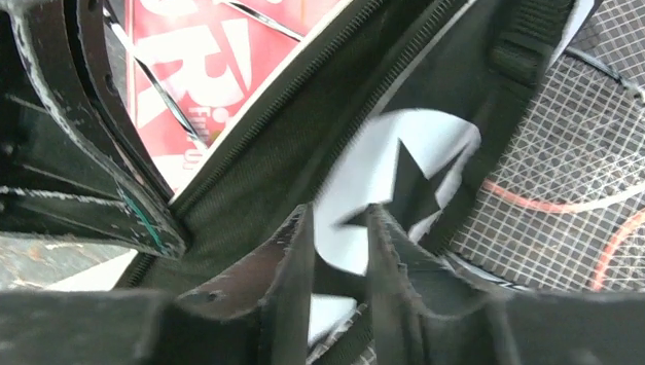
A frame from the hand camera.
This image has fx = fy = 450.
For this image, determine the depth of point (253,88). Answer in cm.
roughly 37.7 centimeters

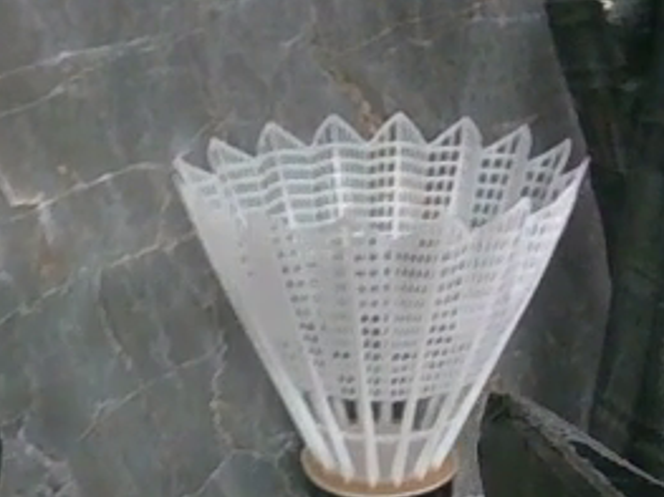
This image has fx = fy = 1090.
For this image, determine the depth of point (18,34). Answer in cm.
roughly 18.0 centimeters

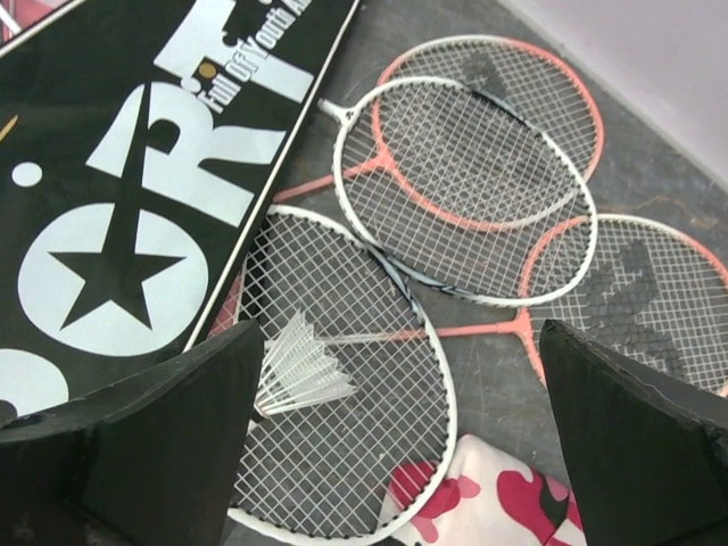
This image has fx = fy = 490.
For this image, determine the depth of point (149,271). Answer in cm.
roughly 31.1 centimeters

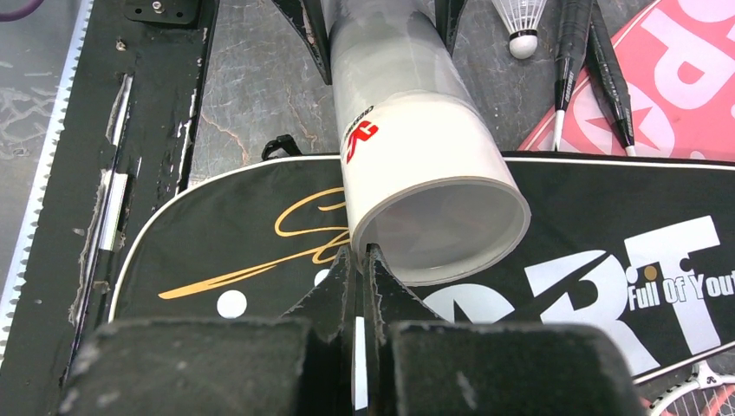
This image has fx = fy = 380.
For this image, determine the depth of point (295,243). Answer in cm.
roughly 28.9 centimeters

